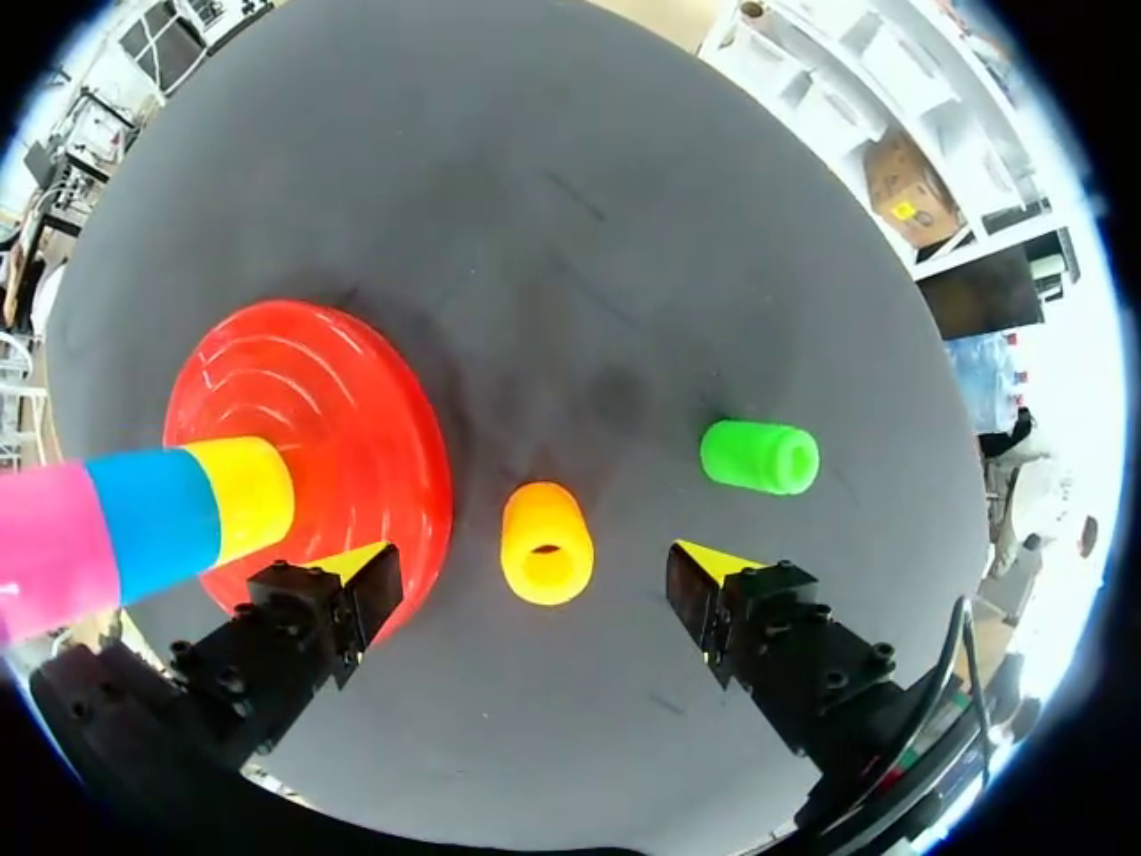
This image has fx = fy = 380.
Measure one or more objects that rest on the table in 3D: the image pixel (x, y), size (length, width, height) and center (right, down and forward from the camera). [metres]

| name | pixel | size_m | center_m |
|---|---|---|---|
| green plastic cylinder | [765, 457] | [0.027, 0.024, 0.053] | [0.070, 0.010, 0.135] |

